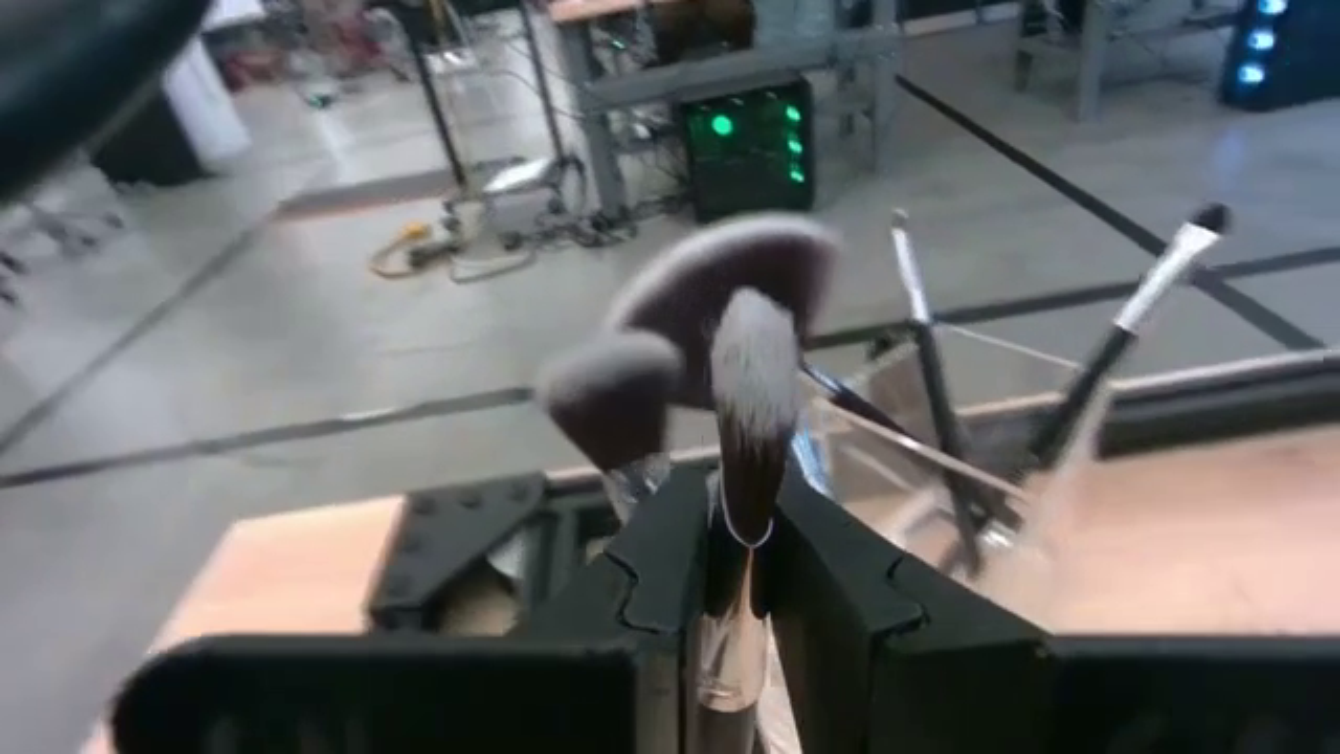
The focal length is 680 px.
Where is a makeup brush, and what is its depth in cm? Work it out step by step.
Pixel: (608, 384)
Endpoints: (578, 448), (681, 376)
Apparent size = √((681 − 578)² + (448 − 376)²) = 126 px
Actual size ≈ 2.7 cm
Depth = focal length × actual size ÷ apparent size = 680 × 2.7 ÷ 126 = 14.6 cm
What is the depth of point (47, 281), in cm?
353.5
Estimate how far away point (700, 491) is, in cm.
9.4
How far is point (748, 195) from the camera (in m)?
2.63
